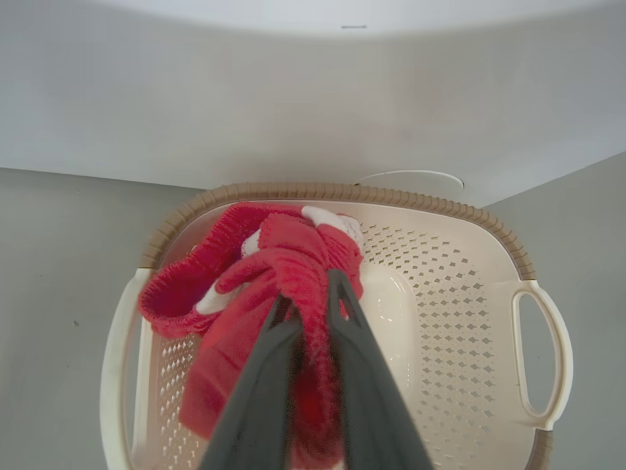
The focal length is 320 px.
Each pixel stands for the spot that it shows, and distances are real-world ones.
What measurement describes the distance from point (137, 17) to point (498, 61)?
16.5cm

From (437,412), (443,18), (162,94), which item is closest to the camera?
(443,18)

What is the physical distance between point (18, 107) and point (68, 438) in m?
0.266

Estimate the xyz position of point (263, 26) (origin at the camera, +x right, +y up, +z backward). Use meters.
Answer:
(-0.021, 0.089, -0.138)

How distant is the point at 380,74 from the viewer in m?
0.166

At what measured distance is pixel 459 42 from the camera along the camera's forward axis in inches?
5.70

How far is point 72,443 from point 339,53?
1.190 feet

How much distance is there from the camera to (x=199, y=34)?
0.141 meters

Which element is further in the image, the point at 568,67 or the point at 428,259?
the point at 428,259

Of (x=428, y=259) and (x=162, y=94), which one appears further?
(x=428, y=259)

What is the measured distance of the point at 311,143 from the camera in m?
0.236

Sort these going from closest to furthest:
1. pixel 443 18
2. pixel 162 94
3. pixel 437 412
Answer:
pixel 443 18 < pixel 162 94 < pixel 437 412

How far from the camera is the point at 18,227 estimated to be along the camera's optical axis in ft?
0.933

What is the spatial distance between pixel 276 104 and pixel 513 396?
0.843 ft

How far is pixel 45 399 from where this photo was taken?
0.852 feet

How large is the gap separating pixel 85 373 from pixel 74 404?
0.088 feet

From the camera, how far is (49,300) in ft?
0.918

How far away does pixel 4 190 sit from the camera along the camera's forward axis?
0.285m

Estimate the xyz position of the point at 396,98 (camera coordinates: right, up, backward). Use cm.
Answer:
(4.8, 7.8, -18.5)

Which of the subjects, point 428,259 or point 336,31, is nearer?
point 336,31

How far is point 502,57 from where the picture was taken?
0.153 metres

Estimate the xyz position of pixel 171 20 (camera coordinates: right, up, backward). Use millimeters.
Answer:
(-59, 90, -134)
